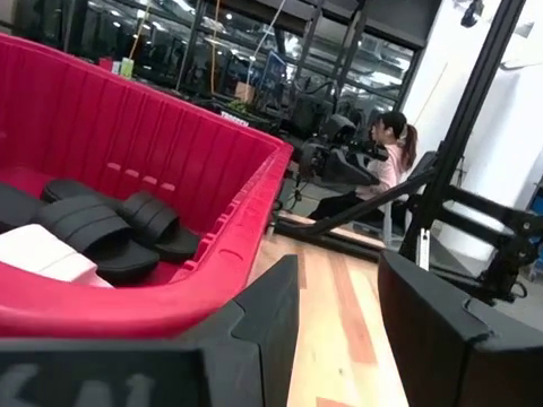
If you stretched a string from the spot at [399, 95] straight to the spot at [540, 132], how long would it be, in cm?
About 185.9 cm.

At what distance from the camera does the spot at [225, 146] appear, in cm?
Roughly 62.1 cm.

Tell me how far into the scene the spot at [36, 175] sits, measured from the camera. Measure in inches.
Roughly 25.5 in from the viewpoint.

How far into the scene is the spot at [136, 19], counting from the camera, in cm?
It's 501.7 cm away.

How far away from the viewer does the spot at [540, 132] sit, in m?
It's roughly 4.212 m from the lens.

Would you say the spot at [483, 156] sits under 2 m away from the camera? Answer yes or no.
No.

